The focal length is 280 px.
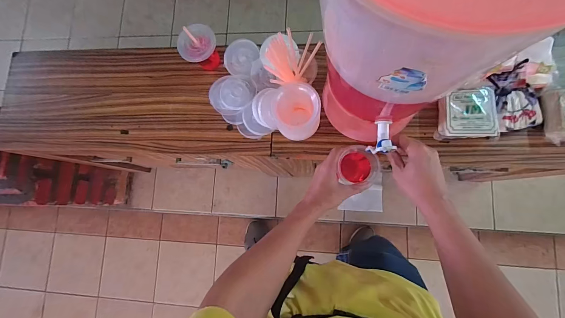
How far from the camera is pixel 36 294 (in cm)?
146.4

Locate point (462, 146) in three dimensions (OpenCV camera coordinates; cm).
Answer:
(40.9, -2.8, 63.9)

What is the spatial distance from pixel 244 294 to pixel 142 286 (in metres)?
1.27

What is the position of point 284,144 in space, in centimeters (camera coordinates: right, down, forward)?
(0.4, -3.5, 69.4)

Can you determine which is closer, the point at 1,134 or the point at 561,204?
the point at 1,134

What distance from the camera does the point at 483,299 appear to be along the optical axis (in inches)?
13.79

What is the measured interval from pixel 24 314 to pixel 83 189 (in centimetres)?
94.8

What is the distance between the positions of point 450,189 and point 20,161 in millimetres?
1607

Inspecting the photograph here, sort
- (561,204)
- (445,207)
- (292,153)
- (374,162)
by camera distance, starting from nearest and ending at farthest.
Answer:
(445,207)
(374,162)
(292,153)
(561,204)

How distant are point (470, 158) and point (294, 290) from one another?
50.2 centimetres

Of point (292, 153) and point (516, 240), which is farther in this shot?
point (516, 240)

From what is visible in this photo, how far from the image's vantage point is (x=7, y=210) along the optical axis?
1.48 m

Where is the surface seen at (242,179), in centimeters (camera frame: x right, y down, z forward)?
(-18.2, 9.4, 128.5)

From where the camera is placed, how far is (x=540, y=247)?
1.16m

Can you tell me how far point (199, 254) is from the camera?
1.37m

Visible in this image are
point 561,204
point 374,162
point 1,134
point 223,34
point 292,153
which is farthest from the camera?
point 223,34

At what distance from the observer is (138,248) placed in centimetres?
140.1

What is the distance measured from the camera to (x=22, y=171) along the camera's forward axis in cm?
89.0

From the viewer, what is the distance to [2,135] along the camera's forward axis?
0.80 metres

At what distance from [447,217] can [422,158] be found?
10.1 centimetres

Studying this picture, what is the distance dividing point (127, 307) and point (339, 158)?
1.41 m

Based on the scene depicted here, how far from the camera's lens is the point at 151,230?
1.40 metres

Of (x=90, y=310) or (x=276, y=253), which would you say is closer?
(x=276, y=253)
